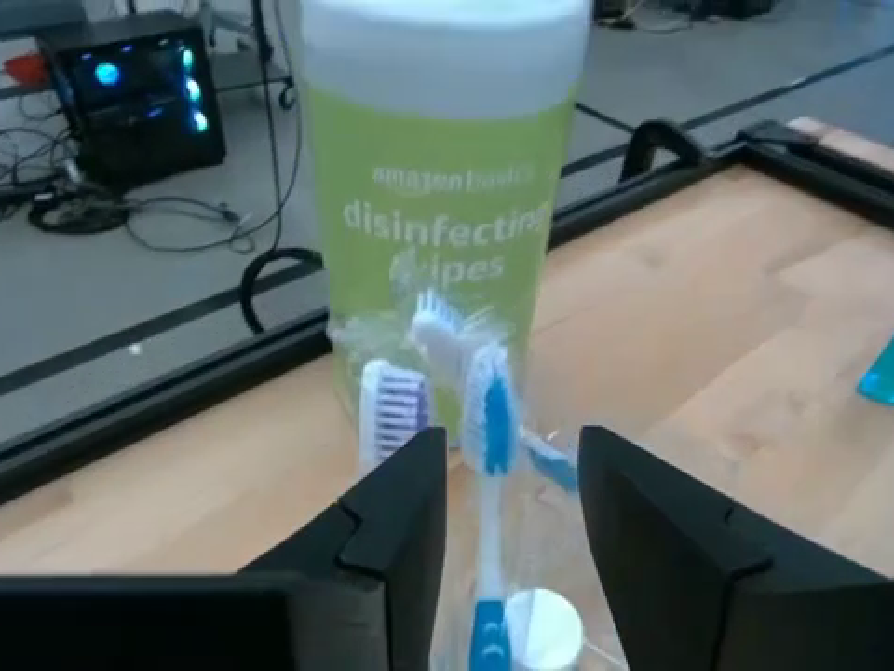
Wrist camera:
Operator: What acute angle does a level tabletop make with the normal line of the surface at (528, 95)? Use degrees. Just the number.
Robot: 2
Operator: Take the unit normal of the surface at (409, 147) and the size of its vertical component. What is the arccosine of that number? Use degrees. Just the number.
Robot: 88
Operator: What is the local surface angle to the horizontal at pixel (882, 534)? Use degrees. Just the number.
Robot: 0
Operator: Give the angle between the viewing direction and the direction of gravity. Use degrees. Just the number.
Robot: 48
